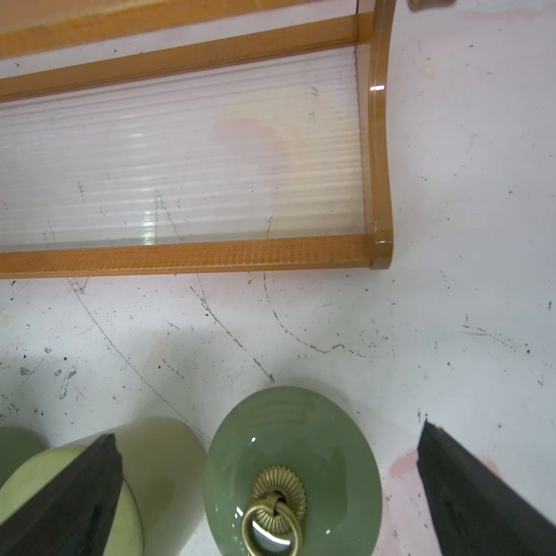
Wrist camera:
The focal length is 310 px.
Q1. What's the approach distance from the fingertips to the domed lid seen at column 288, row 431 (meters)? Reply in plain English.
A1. The along-axis distance from the fingertips to the domed lid seen at column 288, row 431 works out to 0.033 meters.

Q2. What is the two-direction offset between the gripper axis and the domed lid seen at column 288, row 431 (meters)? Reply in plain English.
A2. The alignment correction needed for the domed lid seen at column 288, row 431 in the gripper's own frame is 0.009 meters to the right and 0.035 meters down.

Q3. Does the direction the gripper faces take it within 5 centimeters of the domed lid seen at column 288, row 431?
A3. yes

